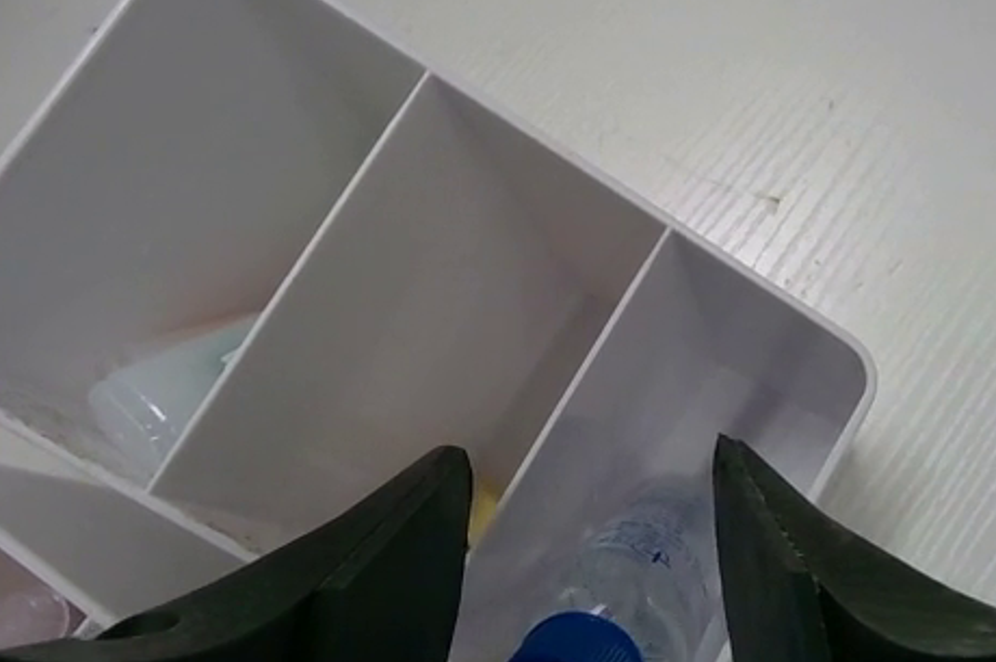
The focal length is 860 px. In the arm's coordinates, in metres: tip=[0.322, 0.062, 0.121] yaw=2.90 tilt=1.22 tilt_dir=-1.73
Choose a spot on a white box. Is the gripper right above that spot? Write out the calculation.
White box: at (239, 152)
Where the gripper would land: (674, 523)
Error right in the picture ≈ -0.075 m
Error up in the picture ≈ 0.069 m
Picture right, in the arm's axes = (cos(yaw), sin(yaw)) = (cos(2.90), sin(2.90)) = (-0.971, 0.239)
Picture up, in the arm's axes = (-sin(yaw), cos(yaw)) = (-0.239, -0.971)
Move = error right × picture right + error up × picture up = -0.075 × (-0.971, 0.239) + 0.069 × (-0.239, -0.971) = (0.056, -0.085) m
Target = tip + move = (0.322, 0.062) + (0.056, -0.085) = (0.378, -0.023) m
Length of the move = √(0.056² + (-0.085)²) = 0.102 m
Lined up (within 0.02 m)? 0.102 ≥ 0.02, so no
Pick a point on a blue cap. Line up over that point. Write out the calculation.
Blue cap: at (581, 643)
Where the gripper would land: (674, 523)
Error right in the picture ≈ -0.004 m
Error up in the picture ≈ -0.030 m
Picture right, in the arm's axes = (cos(yaw), sin(yaw)) = (cos(2.90), sin(2.90)) = (-0.971, 0.239)
Picture up, in the arm's axes = (-sin(yaw), cos(yaw)) = (-0.239, -0.971)
Move = error right × picture right + error up × picture up = -0.004 × (-0.971, 0.239) + (-0.030) × (-0.239, -0.971) = (0.011, 0.028) m
Target = tip + move = (0.322, 0.062) + (0.011, 0.028) = (0.333, 0.090) m
Length of the move = √(0.011² + 0.028²) = 0.030 m
Lined up before the move (within 0.02 m)? 0.030 ≥ 0.02, so no
